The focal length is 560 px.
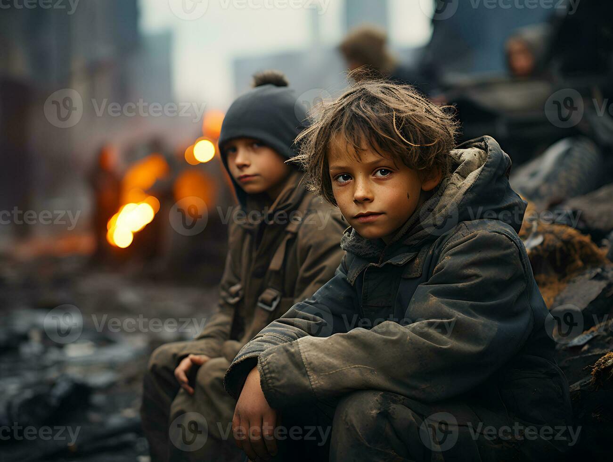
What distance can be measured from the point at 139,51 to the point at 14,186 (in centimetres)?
534

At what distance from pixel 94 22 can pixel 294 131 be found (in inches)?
577

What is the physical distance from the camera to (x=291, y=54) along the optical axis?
18203mm

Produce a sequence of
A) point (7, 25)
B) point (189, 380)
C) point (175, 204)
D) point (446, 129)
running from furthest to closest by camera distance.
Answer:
1. point (7, 25)
2. point (175, 204)
3. point (189, 380)
4. point (446, 129)

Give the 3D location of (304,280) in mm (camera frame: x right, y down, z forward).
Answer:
(-11, 223, 2527)

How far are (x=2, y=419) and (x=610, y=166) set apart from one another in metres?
5.07

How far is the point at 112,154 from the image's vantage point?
1377cm

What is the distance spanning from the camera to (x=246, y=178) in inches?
108

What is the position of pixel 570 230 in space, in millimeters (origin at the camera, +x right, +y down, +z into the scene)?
(1468, -4, 3104)

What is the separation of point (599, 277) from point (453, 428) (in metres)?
1.72

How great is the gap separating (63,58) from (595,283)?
1531cm

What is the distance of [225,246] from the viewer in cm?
1019

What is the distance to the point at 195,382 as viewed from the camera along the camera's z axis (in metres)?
2.51

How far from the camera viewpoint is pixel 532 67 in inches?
285

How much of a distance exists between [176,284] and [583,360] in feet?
27.8

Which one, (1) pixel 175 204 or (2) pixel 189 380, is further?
(1) pixel 175 204

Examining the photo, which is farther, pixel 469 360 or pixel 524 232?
pixel 524 232

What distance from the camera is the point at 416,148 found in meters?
1.73

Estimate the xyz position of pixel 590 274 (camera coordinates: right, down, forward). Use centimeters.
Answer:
(149, 23, 292)

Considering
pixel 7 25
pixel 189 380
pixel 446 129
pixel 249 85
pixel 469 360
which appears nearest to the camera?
pixel 469 360

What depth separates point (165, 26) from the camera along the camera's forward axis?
55.3 ft

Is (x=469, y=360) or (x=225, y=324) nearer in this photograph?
(x=469, y=360)

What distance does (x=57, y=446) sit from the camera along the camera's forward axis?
137 inches
